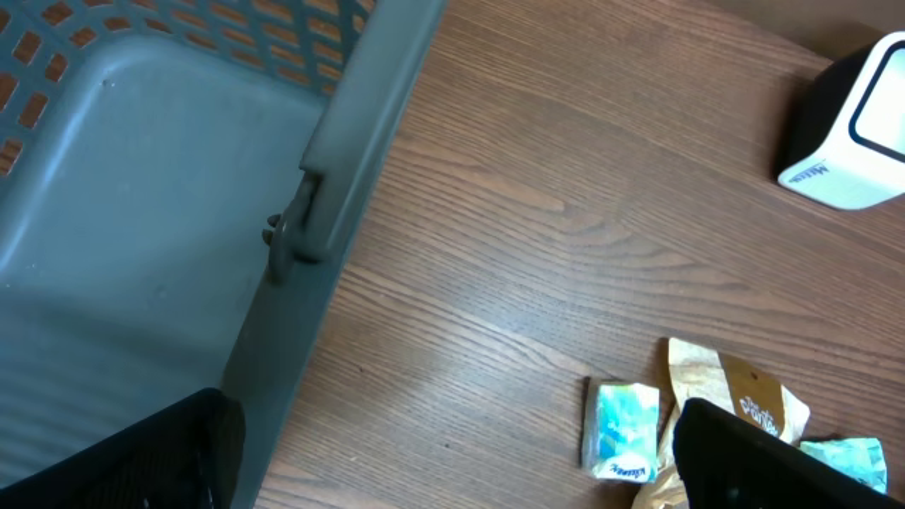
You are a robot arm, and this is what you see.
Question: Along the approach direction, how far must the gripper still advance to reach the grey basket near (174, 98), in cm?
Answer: 29.5 centimeters.

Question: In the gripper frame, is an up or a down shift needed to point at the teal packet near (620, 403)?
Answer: Down.

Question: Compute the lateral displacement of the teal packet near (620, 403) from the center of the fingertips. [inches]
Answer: Right by 5.1 inches.

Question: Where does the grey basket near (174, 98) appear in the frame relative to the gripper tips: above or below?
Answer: Above.

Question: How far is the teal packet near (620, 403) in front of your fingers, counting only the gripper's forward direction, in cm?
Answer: 19.8 centimeters.

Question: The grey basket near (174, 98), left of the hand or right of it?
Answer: Left.

